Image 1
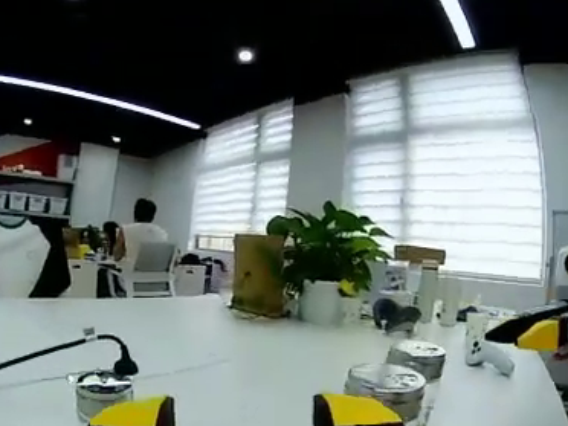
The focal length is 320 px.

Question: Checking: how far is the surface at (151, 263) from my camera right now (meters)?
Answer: 2.40 metres.

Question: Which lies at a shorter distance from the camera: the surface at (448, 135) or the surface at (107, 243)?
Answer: The surface at (448, 135).

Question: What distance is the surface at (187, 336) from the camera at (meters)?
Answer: 0.62 metres.

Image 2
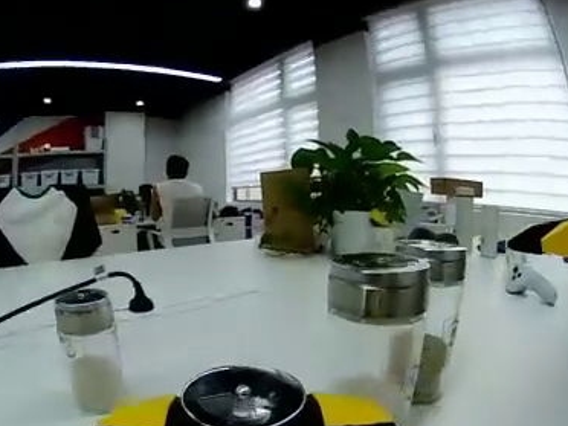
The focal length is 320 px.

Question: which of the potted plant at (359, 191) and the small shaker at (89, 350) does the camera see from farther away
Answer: The potted plant.

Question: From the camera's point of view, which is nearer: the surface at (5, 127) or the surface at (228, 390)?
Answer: The surface at (228, 390).

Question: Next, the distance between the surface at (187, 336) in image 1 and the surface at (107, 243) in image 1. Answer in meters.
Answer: 2.68 metres.

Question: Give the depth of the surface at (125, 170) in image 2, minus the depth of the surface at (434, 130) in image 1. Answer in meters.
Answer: 2.20 metres.

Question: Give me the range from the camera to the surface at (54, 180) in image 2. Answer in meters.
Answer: 3.76 metres.

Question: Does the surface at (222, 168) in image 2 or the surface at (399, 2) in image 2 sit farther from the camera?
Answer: The surface at (222, 168) in image 2.

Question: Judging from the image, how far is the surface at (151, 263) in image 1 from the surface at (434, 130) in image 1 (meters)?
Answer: 2.53 metres.

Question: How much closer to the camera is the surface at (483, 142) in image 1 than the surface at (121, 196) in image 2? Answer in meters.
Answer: 0.80 metres.

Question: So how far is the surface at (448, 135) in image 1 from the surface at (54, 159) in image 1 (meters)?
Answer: 5.11 metres.

